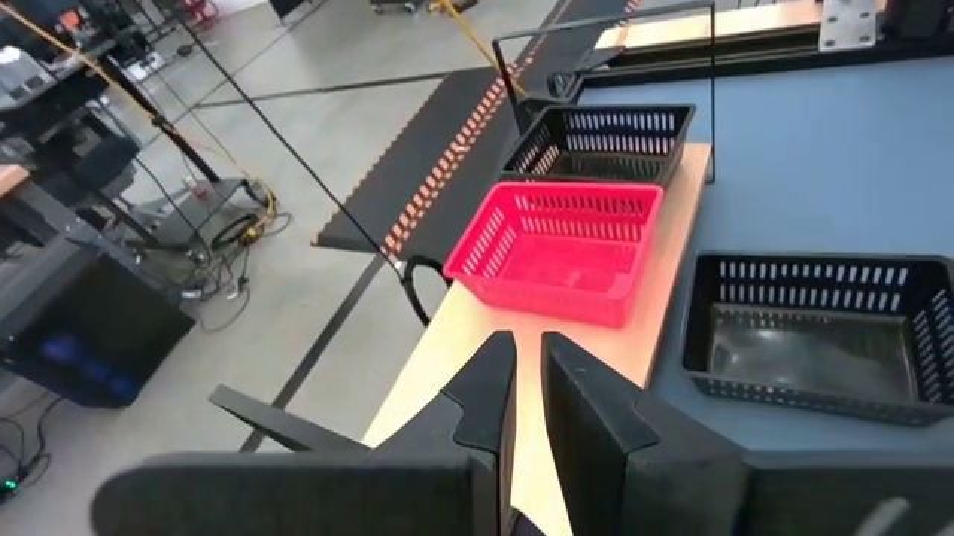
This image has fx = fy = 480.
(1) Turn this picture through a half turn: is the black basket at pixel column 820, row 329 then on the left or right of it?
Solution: left
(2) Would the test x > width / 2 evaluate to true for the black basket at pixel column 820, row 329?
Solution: yes
